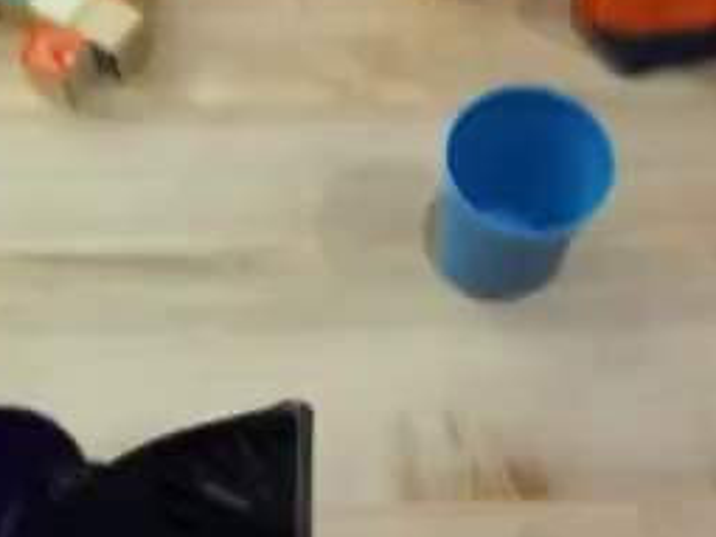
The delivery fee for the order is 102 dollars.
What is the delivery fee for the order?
102 dollars

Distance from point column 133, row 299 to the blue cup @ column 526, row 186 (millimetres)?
212

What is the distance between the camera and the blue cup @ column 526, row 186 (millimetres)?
535

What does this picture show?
It shows an open blue cup on a pale wood-look surface, with small blocks at the top left, part of an orange-and-black object at the top right, and a black gripper part at the bottom left.

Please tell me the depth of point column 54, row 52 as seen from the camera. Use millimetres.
555

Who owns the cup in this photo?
The photo can't tell us who owns it.

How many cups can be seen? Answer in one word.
One

